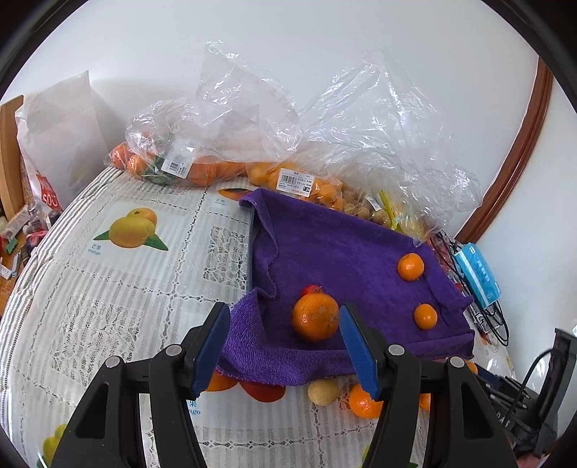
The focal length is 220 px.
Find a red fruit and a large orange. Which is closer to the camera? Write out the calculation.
Red fruit: pixel (313, 286), depth ≈ 20.8 cm
Large orange: pixel (315, 312), depth ≈ 16.5 cm
Compare the depths: 16.5 < 20.8
Closer: large orange
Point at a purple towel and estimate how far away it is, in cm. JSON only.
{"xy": [303, 244], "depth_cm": 27.7}
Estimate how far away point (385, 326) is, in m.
0.23
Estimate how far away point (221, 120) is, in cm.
20.7
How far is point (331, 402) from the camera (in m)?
0.14
